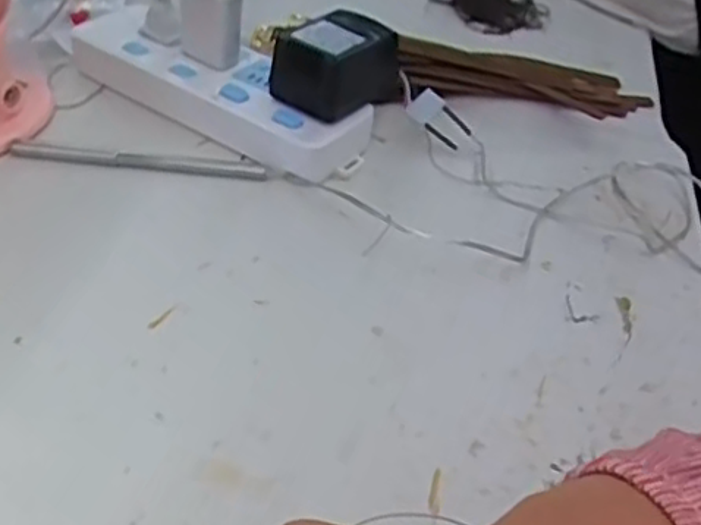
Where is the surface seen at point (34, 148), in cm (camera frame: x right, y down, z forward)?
(-18.7, -6.7, 49.2)

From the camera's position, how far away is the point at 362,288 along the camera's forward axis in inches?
17.34

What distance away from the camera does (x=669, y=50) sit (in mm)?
766

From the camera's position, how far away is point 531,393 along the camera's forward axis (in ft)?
1.30

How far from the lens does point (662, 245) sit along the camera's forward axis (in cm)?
49.3

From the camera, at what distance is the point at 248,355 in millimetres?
396

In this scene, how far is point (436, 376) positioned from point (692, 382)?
0.13 metres

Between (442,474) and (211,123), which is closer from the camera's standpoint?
(442,474)

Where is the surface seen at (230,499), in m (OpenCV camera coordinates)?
(-0.048, 0.095, 0.333)

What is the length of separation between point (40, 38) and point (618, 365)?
1.424ft

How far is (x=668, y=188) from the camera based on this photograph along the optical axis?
542 millimetres

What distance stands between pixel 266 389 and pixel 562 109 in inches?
12.93

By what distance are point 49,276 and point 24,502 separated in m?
0.13

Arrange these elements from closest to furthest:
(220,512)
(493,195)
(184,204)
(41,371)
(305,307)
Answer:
(220,512) < (41,371) < (305,307) < (184,204) < (493,195)

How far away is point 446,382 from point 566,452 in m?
0.06

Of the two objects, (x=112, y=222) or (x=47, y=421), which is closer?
(x=47, y=421)

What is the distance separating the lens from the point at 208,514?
32.6cm

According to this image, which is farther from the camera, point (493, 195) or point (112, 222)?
point (493, 195)

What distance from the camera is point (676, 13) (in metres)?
0.70

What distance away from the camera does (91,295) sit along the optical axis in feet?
1.35

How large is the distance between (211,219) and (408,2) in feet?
1.19

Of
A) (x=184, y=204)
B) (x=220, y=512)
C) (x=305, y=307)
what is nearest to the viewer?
(x=220, y=512)

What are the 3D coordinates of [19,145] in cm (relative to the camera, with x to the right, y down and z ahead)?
(-19.6, -6.9, 49.2)
